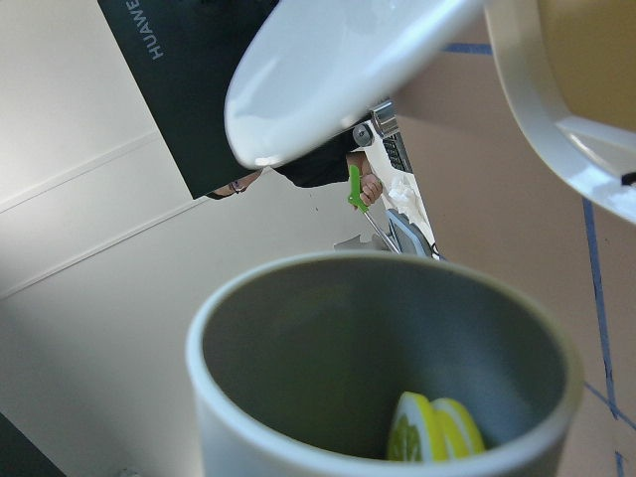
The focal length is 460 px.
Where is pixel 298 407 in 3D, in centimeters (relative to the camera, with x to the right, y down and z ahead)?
(-0.7, 5.6, 15.1)

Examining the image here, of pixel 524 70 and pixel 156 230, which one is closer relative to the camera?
pixel 524 70

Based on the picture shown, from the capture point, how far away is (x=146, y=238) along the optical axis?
104.46 inches

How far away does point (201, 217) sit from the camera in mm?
2679

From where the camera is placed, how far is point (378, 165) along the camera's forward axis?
4.613 ft

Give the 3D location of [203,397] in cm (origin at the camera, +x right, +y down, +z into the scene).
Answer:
(-2.6, 3.6, 10.4)

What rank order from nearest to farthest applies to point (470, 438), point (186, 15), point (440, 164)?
point (470, 438), point (440, 164), point (186, 15)

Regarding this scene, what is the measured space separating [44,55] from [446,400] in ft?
8.83

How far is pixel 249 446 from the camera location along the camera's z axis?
0.313 ft

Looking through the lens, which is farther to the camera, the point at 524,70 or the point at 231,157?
the point at 231,157

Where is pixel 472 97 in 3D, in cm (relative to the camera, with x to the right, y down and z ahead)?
(16.1, -14.7, 48.4)

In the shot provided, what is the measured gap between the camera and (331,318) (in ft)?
0.51

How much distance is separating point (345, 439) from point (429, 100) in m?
0.52

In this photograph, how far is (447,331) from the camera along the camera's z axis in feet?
0.49

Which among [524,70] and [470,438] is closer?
[470,438]

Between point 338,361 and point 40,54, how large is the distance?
266.7 centimetres

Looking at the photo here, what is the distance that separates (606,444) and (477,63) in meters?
0.49

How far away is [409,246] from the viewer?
1.37 m

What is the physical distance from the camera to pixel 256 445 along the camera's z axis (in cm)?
9.5

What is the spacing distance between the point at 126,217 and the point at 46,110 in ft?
2.18

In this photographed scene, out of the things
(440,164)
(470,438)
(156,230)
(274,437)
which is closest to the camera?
(274,437)

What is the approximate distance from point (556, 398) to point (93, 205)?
274.8cm

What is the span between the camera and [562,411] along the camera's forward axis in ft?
0.40
